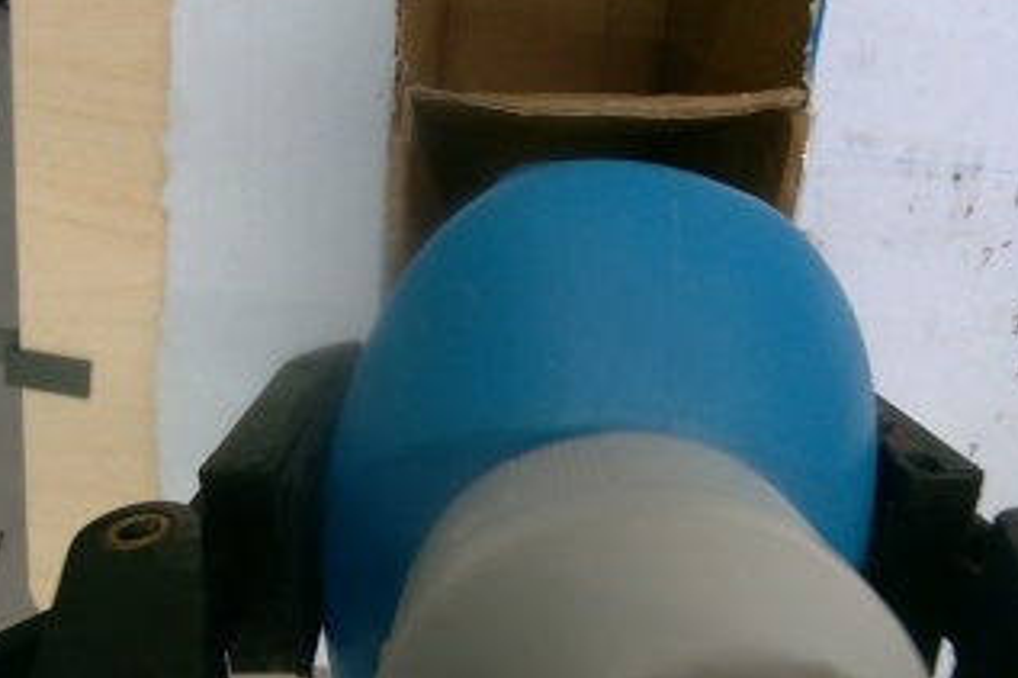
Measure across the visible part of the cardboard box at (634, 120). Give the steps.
Actual size ≈ 9.8 cm
Edges: (396, 120), (804, 120)
Size in the image = 804 - 396 = 408 px
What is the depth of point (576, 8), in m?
0.31
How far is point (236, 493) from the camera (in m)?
0.07
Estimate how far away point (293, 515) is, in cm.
7.2
